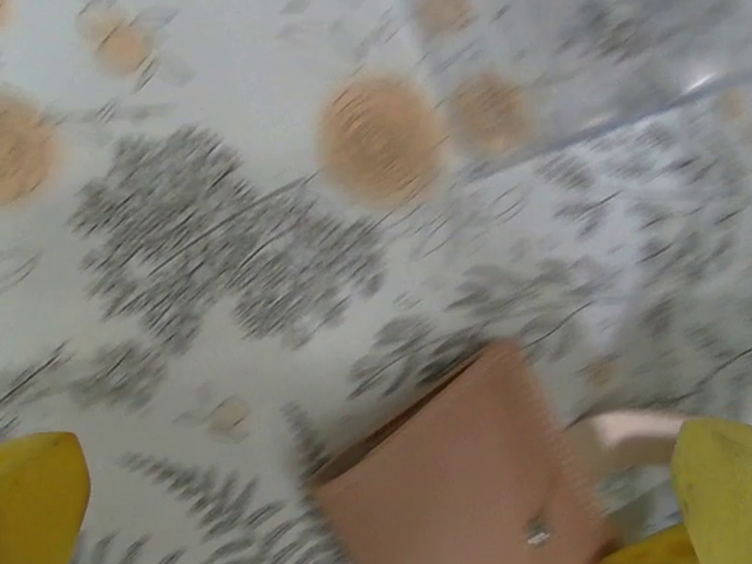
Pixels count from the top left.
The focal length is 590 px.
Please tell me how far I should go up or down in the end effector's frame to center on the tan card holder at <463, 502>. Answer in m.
down by 0.068 m
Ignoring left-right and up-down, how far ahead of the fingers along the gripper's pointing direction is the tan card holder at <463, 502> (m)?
0.048 m
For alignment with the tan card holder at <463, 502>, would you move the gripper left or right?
right
